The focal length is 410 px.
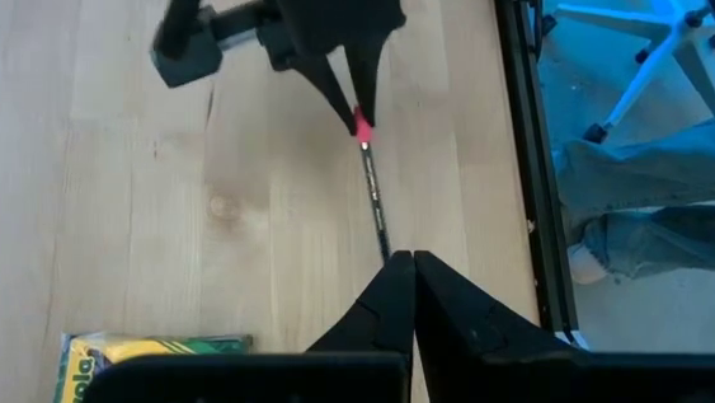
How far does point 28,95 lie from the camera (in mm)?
298

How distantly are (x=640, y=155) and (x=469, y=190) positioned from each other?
0.710 m

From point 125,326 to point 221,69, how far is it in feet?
0.631

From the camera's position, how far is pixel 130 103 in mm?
303

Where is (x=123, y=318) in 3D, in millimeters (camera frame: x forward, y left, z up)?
(270, 152, -76)

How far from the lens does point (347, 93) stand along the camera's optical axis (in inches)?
12.05

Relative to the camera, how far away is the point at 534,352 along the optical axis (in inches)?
2.25

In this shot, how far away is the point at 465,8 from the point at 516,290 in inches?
9.27

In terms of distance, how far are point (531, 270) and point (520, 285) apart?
15 millimetres

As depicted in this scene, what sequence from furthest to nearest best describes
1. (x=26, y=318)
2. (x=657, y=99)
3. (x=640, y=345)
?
(x=657, y=99)
(x=640, y=345)
(x=26, y=318)

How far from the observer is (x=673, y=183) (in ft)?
2.496

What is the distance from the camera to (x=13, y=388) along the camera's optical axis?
10.12 inches

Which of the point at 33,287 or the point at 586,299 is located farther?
the point at 586,299

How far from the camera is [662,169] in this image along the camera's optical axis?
0.770 m

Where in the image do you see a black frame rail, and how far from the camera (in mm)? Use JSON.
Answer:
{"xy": [520, 135], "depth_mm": 324}

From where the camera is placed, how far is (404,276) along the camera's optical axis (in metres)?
0.089

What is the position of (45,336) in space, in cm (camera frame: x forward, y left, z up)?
(26.5, 19.8, -8.5)

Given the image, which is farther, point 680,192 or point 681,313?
point 681,313
